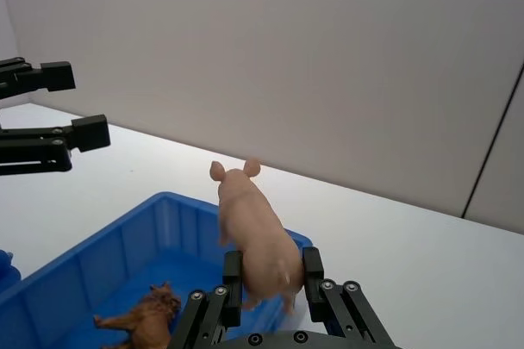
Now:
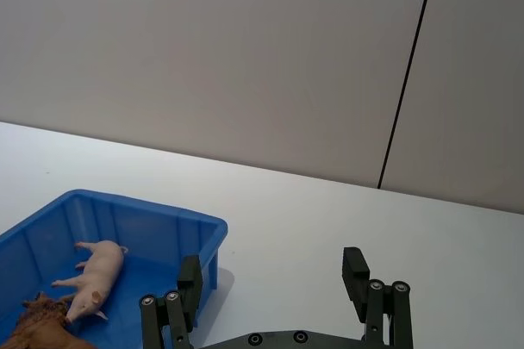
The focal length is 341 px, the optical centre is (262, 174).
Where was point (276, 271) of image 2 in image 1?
hidden
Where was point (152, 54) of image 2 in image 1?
[237, 66]
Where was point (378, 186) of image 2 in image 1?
[462, 215]
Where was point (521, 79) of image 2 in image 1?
out of view
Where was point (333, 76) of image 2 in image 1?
[423, 96]
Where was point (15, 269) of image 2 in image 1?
[110, 263]
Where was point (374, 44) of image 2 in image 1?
[475, 65]
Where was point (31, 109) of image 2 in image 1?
[120, 111]
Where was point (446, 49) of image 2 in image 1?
out of view
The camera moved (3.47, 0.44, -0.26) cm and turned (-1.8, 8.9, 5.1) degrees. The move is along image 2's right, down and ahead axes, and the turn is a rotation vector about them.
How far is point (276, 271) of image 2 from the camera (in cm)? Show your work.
In image 1: hidden, so can't triangulate
Depth ≈ 37.2 cm
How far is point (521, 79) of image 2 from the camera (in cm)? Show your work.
In image 1: out of view, so can't triangulate
Depth ≈ 42.6 cm
